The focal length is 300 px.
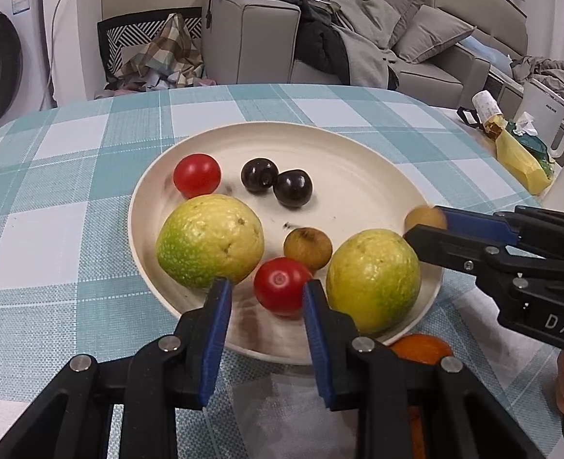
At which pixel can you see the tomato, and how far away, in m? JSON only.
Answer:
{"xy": [280, 291], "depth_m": 0.130}

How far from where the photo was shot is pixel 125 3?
0.96m

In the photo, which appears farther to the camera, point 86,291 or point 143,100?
point 143,100

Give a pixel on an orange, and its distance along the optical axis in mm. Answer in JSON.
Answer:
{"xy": [420, 350], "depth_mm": 110}

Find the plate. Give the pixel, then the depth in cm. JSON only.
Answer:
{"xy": [348, 176], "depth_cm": 23.3}

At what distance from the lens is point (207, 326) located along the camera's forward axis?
0.09 metres

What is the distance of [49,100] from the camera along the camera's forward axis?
744 millimetres

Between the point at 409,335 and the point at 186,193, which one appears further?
the point at 186,193

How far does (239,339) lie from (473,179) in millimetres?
307

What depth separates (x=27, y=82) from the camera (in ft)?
2.08

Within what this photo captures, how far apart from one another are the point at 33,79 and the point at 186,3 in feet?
2.79

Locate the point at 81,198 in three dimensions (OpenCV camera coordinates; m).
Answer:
(-0.150, -0.021, 0.185)

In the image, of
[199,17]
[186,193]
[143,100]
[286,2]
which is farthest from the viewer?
[199,17]

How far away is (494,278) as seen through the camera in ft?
0.33

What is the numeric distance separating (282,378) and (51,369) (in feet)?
0.39

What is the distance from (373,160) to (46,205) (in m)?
0.26

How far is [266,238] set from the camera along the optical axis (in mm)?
184

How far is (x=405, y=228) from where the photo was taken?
6.18 inches

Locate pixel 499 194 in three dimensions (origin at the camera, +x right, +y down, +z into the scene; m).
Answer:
(0.255, -0.035, 0.278)

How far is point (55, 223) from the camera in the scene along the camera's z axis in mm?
165
